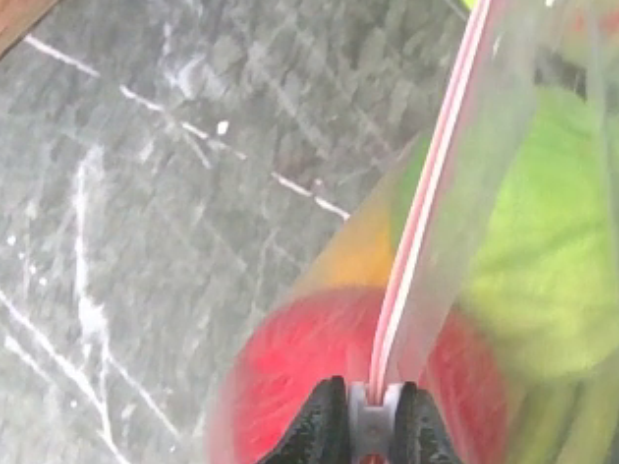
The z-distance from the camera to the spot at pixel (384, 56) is 46.7 centimeters.
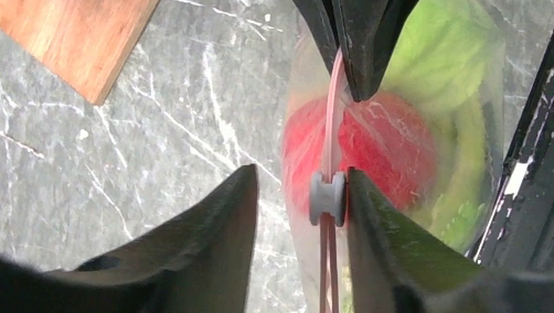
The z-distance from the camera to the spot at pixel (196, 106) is 50.9 centimeters.
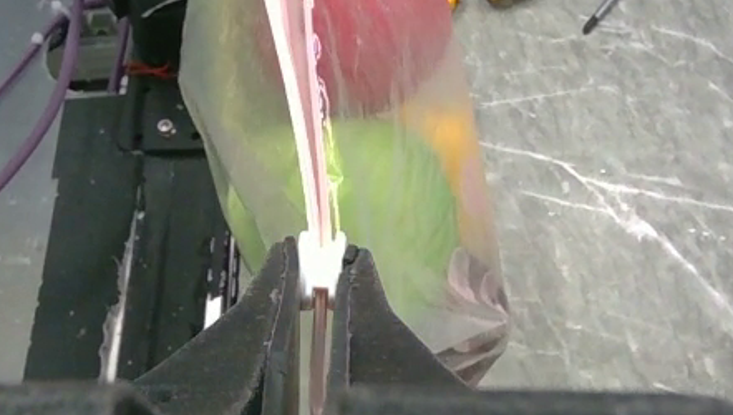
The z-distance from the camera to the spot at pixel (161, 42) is 48.8 centimeters.
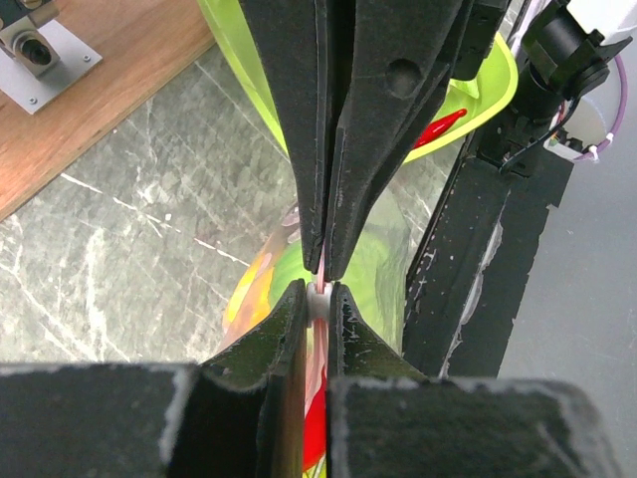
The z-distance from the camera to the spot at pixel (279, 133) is 40.3 centimeters.
